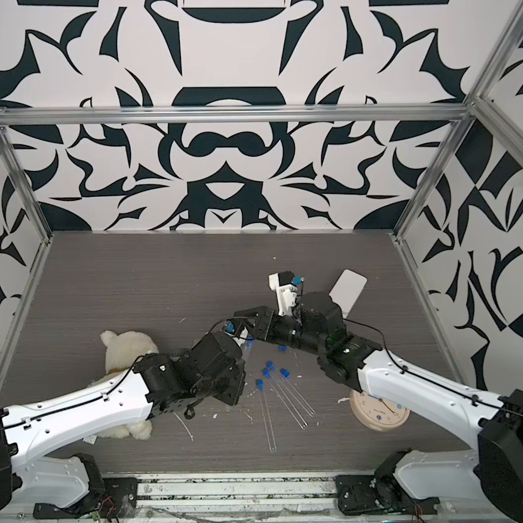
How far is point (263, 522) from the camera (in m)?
0.731
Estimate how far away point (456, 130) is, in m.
0.972
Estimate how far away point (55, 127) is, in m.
0.982
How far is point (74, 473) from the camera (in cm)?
61.8
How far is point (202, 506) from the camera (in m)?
0.750
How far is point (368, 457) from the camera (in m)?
0.820
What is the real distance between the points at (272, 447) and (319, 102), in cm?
83.2
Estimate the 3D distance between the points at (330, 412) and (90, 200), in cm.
90.7
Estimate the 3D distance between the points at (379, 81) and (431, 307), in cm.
65.2
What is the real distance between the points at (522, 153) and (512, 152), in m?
0.027
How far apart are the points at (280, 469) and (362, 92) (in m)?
0.903
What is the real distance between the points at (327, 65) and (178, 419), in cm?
89.2
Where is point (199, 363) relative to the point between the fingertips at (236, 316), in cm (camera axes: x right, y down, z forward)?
-7.4, 4.3, -22.6
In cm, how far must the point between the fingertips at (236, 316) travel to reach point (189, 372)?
24.4
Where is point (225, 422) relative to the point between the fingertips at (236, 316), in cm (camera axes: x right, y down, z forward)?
-2.1, 24.9, 5.5
